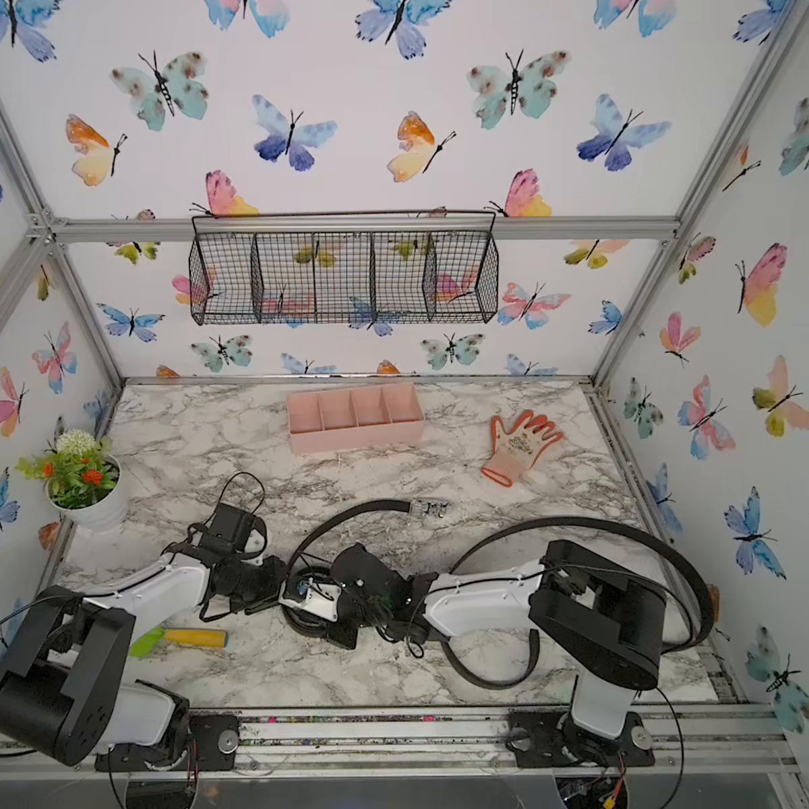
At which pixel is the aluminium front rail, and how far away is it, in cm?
(264, 733), 76.5 cm
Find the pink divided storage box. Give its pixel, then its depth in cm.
(362, 415), 116.5 cm
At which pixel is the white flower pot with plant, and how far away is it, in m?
(81, 472), 0.871 m
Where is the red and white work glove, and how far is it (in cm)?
(514, 450), 108.9 cm
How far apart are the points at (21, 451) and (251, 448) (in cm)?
43.0
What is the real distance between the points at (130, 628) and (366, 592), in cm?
32.8
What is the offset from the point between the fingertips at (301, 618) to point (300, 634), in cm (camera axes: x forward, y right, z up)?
0.0, -0.2, -2.7
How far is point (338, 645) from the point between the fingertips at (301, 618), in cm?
10.0
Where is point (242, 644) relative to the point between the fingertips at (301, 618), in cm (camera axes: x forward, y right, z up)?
0.0, -9.9, -4.3
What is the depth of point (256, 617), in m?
0.868
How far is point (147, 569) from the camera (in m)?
0.587
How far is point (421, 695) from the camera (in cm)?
80.1
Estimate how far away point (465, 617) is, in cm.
59.1
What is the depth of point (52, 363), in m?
1.023
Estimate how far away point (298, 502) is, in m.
1.025
